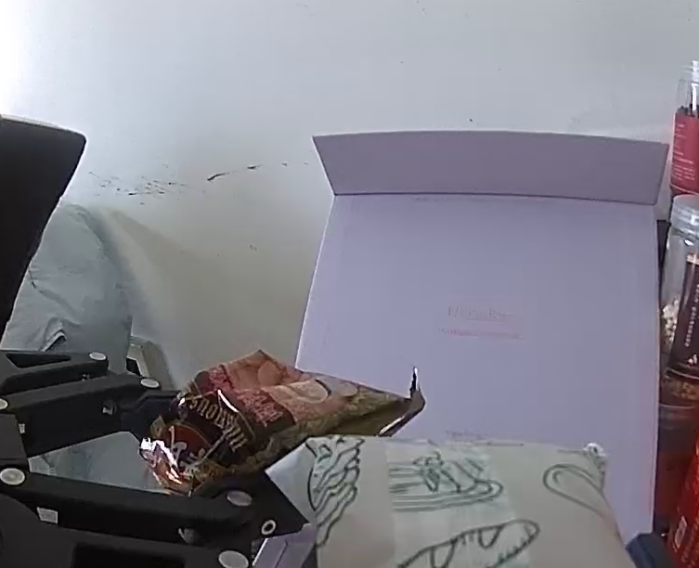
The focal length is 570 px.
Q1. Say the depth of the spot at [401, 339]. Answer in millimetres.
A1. Maybe 348 millimetres.

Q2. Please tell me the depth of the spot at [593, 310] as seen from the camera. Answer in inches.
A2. Estimated at 12.6 inches.

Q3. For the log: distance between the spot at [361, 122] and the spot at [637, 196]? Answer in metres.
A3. 0.302 metres

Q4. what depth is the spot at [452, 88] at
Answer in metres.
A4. Somewhere near 0.494 metres.

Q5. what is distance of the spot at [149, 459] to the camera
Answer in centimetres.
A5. I'd say 18.0 centimetres.

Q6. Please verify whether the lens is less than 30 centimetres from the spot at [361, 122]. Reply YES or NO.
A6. NO

